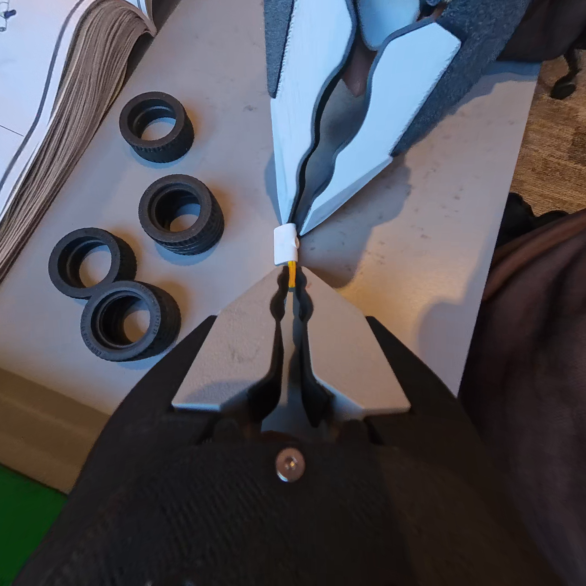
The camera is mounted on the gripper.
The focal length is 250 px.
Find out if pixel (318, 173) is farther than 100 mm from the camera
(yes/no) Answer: Yes
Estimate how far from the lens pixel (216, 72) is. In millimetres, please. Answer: 179 mm
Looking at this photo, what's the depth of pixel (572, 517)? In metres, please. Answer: 0.105 m
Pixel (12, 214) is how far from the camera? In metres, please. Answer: 0.146 m
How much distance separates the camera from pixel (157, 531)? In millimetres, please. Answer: 41 mm
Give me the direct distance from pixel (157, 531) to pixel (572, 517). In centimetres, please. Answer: 16.6 cm
